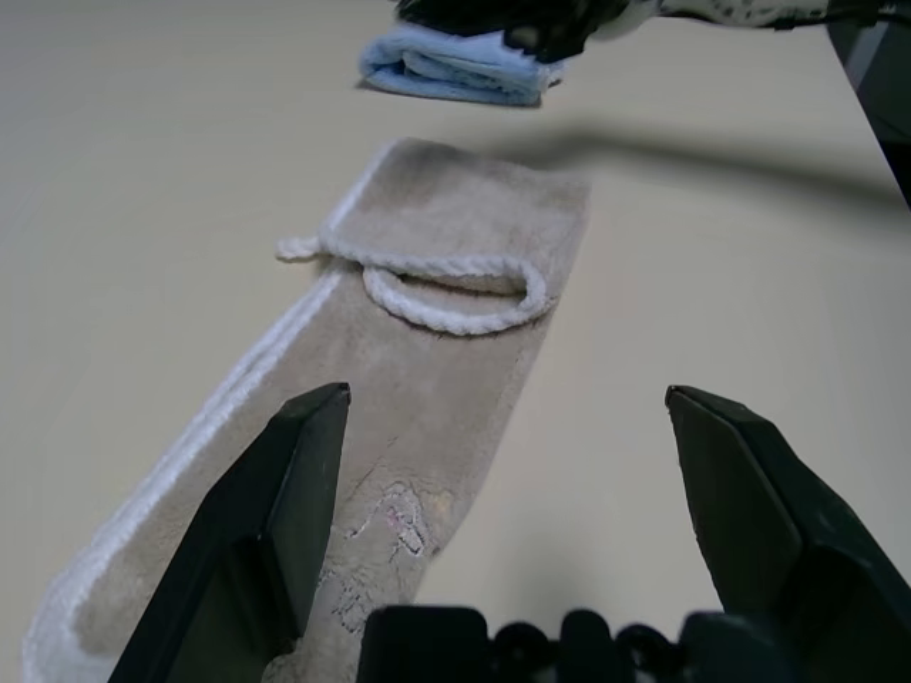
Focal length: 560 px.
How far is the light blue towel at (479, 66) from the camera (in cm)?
42.1
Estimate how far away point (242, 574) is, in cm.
7.3
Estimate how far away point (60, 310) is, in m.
0.269
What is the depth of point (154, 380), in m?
0.240
